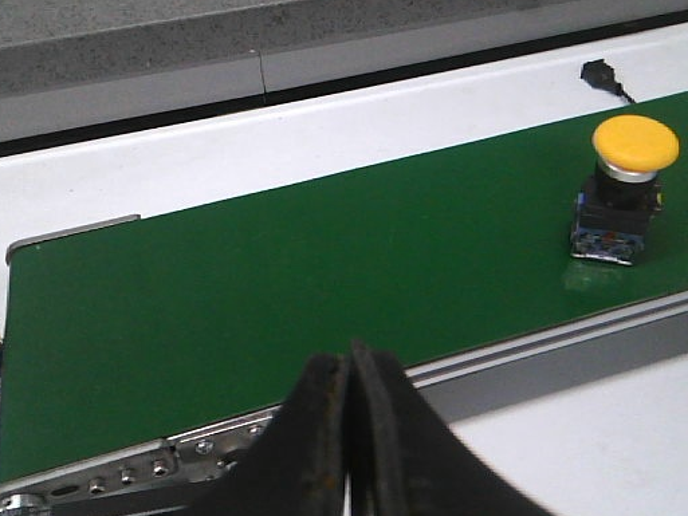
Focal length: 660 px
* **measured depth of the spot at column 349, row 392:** 99mm.
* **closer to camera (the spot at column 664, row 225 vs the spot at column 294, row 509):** The spot at column 294, row 509.
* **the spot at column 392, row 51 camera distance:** 591mm.
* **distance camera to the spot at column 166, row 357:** 339mm.
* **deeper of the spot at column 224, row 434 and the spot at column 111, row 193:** The spot at column 111, row 193.
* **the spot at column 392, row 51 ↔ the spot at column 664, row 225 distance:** 303mm.
